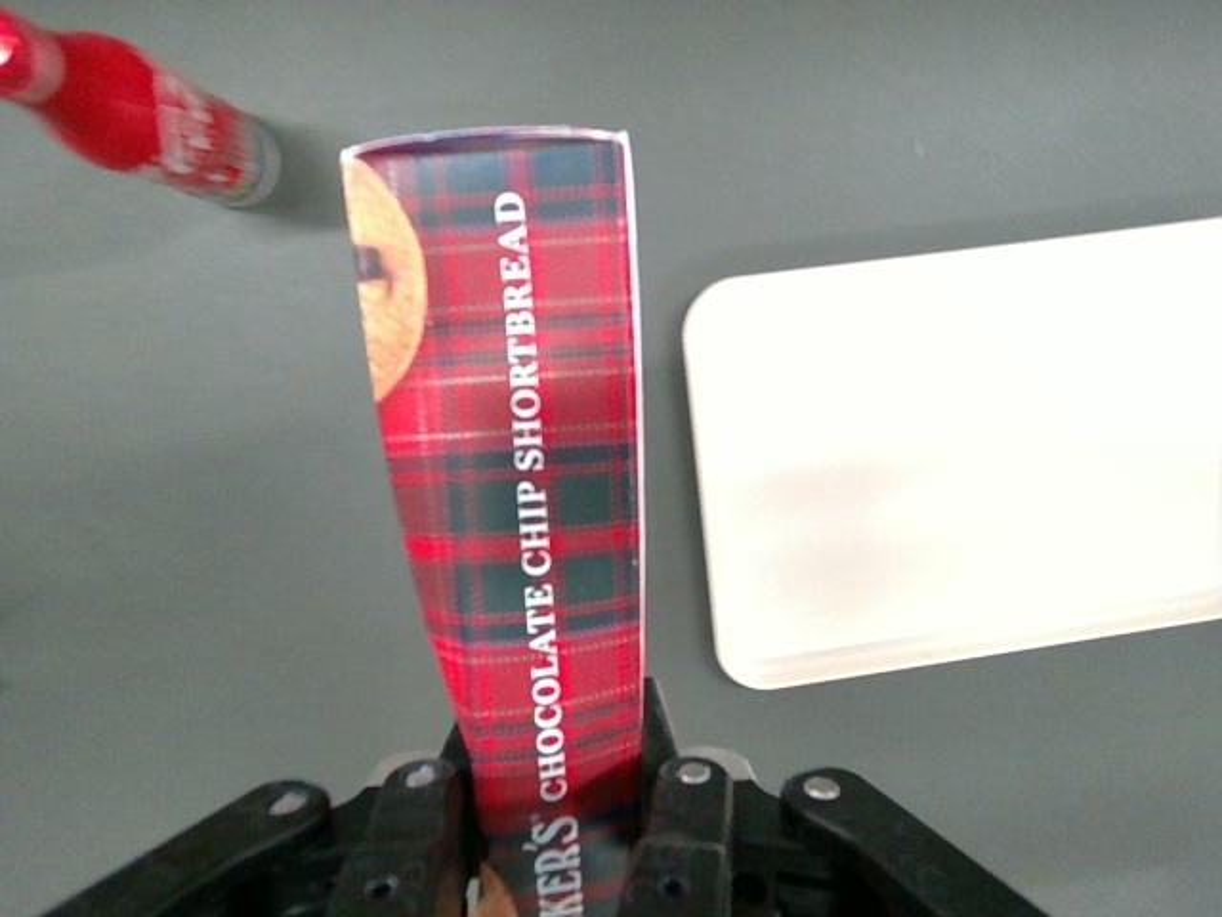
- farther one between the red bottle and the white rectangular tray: The white rectangular tray
